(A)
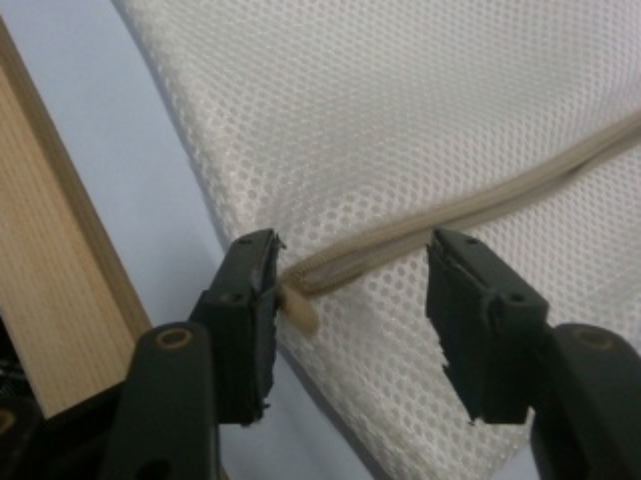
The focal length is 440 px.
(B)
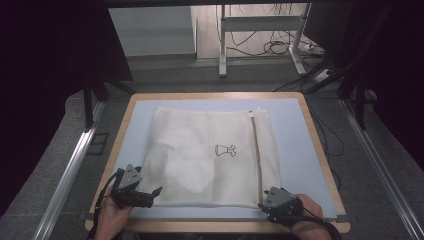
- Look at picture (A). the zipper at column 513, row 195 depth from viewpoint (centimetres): 16.5
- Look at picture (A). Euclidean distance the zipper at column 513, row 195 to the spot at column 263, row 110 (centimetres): 9.8
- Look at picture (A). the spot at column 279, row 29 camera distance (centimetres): 15.8
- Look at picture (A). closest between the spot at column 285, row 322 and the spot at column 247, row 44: spot at column 285, row 322
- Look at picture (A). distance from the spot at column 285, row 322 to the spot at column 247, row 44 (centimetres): 10.0
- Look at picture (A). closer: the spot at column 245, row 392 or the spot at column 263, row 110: spot at column 245, row 392
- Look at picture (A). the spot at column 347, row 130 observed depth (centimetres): 15.5
